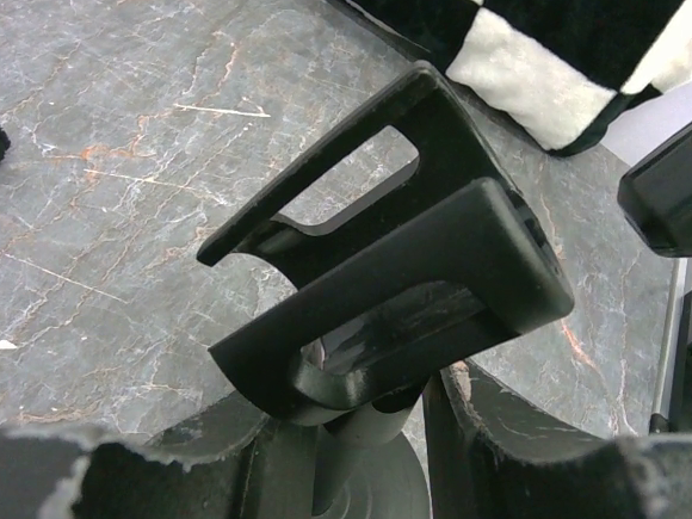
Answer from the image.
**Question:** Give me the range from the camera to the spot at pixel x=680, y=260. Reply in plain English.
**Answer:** Its depth is about 51.8 cm.

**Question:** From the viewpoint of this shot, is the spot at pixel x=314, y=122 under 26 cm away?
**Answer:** No.

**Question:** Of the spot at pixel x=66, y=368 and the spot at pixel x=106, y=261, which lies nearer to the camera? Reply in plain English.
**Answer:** The spot at pixel x=66, y=368.

